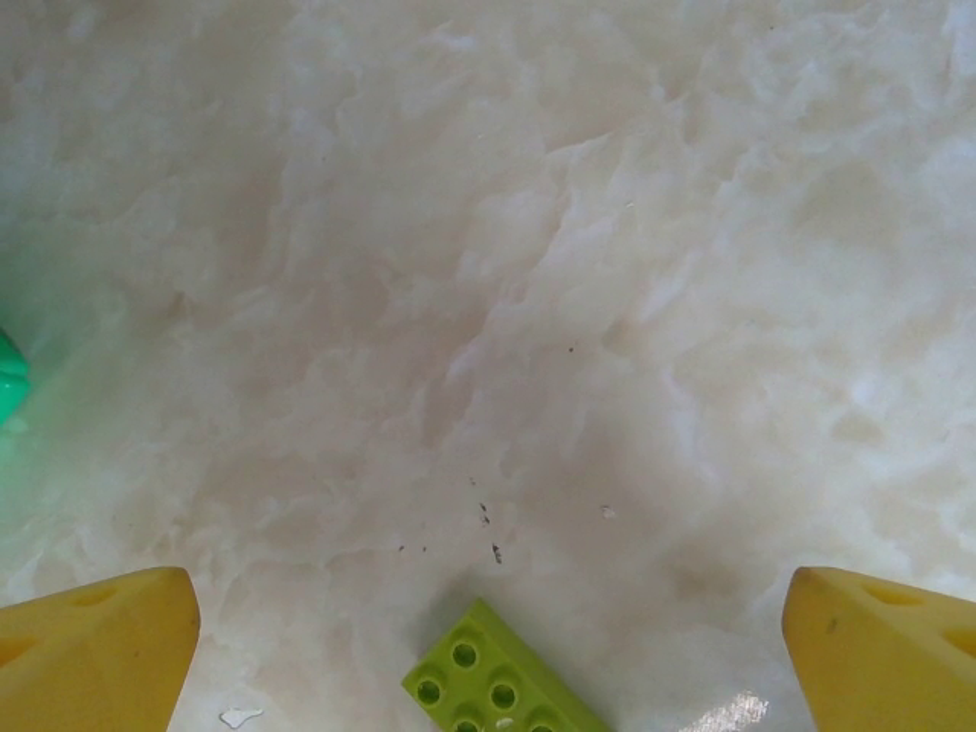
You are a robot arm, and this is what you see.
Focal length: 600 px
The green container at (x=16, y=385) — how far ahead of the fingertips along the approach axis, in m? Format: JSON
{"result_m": 0.118}
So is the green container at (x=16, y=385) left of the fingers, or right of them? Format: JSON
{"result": "left"}
